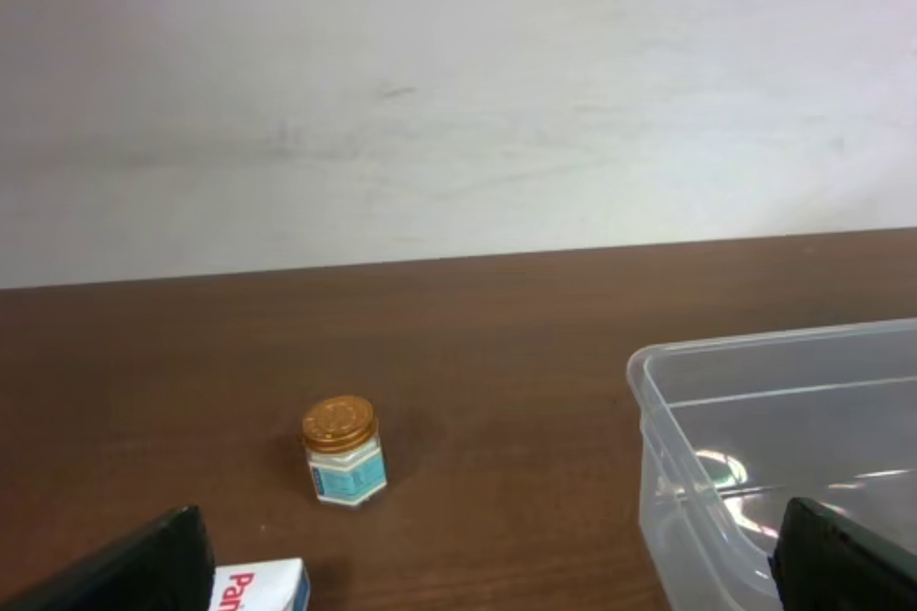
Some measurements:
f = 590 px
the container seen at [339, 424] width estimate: 3.7 centimetres
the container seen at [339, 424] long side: 6.0 centimetres
